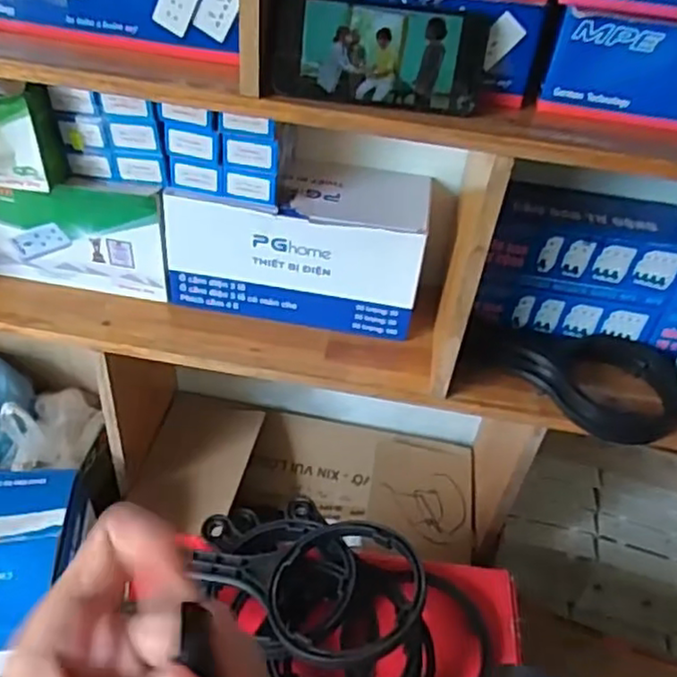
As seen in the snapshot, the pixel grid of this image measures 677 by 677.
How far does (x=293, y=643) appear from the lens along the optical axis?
1.695ft

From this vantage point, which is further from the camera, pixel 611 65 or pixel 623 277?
pixel 623 277

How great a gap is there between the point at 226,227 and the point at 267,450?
41.9 cm

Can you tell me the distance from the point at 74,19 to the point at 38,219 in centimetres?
24.3

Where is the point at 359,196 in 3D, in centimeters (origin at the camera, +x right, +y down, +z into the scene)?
(2.2, -15.6, 74.1)

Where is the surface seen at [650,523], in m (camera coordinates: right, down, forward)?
(0.440, 0.261, 0.959)

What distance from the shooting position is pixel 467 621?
61.7 centimetres

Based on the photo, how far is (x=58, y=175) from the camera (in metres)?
0.710

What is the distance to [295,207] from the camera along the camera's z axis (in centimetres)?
71.9

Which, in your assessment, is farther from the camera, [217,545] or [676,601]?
[676,601]

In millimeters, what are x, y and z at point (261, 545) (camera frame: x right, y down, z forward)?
(-73, 195, 638)

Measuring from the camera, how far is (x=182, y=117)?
0.664 metres

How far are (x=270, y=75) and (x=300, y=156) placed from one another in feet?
0.783

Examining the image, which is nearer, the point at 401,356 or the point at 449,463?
the point at 401,356

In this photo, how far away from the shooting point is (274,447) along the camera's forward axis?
1.029m

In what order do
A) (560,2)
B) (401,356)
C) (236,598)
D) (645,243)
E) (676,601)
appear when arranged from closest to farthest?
(560,2) < (236,598) < (645,243) < (401,356) < (676,601)

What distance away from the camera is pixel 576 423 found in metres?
0.716

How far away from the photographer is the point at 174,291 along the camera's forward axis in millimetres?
790

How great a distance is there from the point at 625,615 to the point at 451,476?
1.026 ft

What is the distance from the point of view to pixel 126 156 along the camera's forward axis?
70.1 centimetres

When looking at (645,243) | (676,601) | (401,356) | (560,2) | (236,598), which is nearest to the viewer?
(560,2)

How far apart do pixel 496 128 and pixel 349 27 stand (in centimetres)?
14.1

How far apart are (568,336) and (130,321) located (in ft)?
1.667
